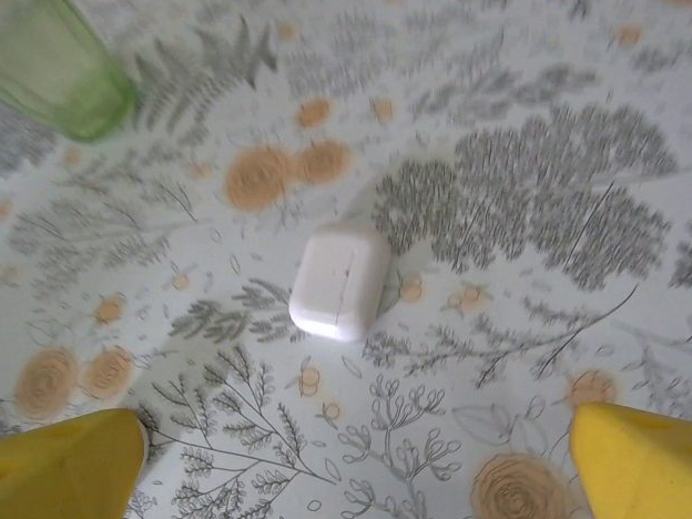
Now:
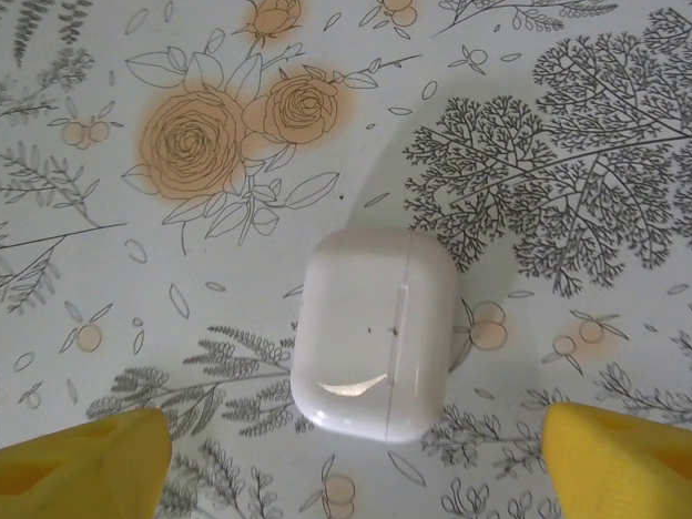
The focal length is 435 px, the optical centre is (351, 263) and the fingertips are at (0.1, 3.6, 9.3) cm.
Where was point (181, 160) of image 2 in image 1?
[248, 187]
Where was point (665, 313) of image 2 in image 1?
[516, 286]
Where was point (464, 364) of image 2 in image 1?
[393, 308]
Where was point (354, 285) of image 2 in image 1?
[329, 249]
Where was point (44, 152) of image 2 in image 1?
[174, 180]
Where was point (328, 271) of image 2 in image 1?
[317, 242]
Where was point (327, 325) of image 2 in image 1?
[312, 270]
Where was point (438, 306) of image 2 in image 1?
[373, 263]
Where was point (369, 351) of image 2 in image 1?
[332, 283]
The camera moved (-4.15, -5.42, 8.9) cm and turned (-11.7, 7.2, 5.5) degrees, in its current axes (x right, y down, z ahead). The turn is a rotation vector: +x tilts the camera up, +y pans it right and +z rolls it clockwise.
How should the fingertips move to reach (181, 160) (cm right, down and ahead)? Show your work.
Match in image 1: (248, 187)
Lens distortion: small
With the camera's turn undone = (248, 187) rotated by (11.7, -7.2, -5.5) degrees = (168, 100)
Disparity in y = 100 - 160 = -60 px
Pixels from centre = 100 - 263 = -163 px
Depth = (focal length × move down - pixels from centre × move ahead) / disparity = (435 × (-5.42) - (-163) × 8.9) / (-60) = (-2357.7 - (-1450.7)) / (-60) = -907 / (-60) = 15.1 cm
Right of the camera = (x - centre x) × depth / focal length = (181 - 351) × 15.1 / 435 = -5.9 cm
Down from the camera = (y - centre y) × depth / focal length = (160 - 263) × 15.1 / 435 = -3.6 cm
Offset = (right, down, depth) - fingertips = (-5.9, -3.6, 15.1) - (0.1, 3.6, 9.3) = (-6.0, -7.2, 5.8) cm
Would closing now pinch that exact spot? no
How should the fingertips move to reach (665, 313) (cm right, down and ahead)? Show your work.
Match in image 1: (516, 286)
Lens distortion: small
With the camera's turn undone = (516, 286) rotated by (11.7, -7.2, -5.5) degrees = (455, 184)
Disparity in x = 455 - 665 = -210 px
Pixels from centre = 455 - 351 = 104 px
Depth = (focal length × move right - pixels from centre × move ahead) / disparity = (435 × (-4.15) - 104 × 8.9) / (-210) = (-1805.25 - 925.6) / (-210) = -2730.85 / (-210) = 13.0 cm
Right of the camera ≈ 9.6 cm
Down from the camera ≈ 1.5 cm
Offset = (right, down, depth) - fingertips = (9.6, 1.5, 13.0) - (0.1, 3.6, 9.3) = (9.5, -2.1, 3.7) cm
Would closing now pinch that exact spot? no
